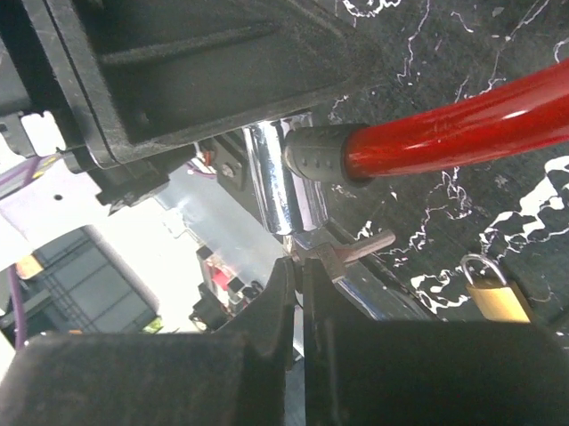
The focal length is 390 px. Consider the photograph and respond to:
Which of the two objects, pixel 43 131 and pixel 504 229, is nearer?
pixel 43 131

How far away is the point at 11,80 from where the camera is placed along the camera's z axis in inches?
3.46

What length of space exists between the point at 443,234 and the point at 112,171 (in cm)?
34.3

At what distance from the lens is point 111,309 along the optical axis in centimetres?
229.4

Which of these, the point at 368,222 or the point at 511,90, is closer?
the point at 511,90

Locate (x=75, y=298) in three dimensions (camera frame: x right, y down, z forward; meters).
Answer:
(-1.199, 0.492, 2.276)

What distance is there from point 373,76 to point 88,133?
81 millimetres

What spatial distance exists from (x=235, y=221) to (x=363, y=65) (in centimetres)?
52.3

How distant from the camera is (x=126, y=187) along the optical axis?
43.9 cm

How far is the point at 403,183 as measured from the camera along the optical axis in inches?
10.68

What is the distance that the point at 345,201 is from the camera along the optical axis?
13.57 inches

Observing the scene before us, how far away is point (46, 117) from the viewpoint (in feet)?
0.29

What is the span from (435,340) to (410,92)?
0.21 meters

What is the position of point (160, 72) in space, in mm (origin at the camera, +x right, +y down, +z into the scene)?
(-32, -36, 102)

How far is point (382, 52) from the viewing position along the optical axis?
217 mm

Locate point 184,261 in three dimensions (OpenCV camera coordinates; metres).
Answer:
(-0.269, 0.133, 1.065)

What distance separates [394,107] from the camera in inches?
9.25

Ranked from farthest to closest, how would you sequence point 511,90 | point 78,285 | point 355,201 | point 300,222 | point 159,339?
point 78,285
point 355,201
point 300,222
point 511,90
point 159,339

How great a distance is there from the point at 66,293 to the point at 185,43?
255.1 cm

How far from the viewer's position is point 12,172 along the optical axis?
2.223 feet

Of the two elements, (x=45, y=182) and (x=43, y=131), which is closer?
(x=43, y=131)

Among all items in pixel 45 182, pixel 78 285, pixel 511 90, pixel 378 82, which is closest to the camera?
pixel 511 90

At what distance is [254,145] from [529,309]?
0.23 metres
